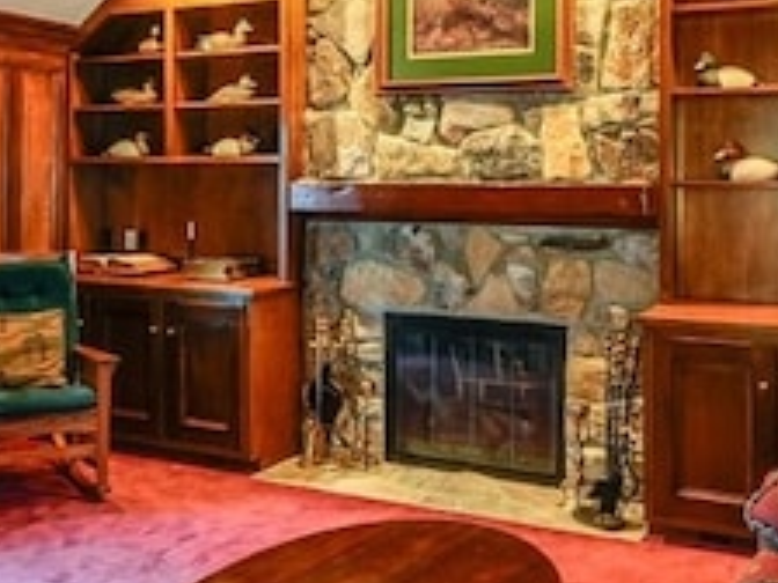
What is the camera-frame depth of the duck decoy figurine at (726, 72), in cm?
447.7
